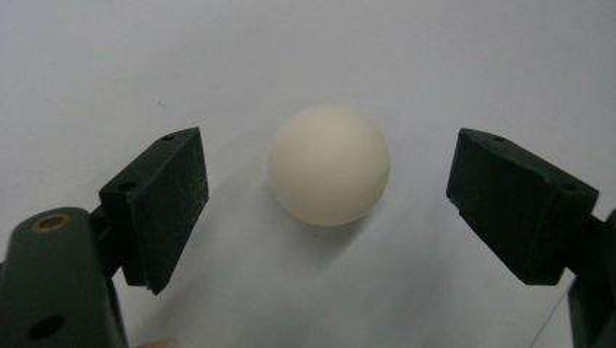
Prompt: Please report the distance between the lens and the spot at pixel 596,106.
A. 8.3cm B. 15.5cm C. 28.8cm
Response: B.

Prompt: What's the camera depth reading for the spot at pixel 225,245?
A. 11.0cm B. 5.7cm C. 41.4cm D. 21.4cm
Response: A.

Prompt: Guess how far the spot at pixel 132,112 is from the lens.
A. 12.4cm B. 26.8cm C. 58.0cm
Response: A.

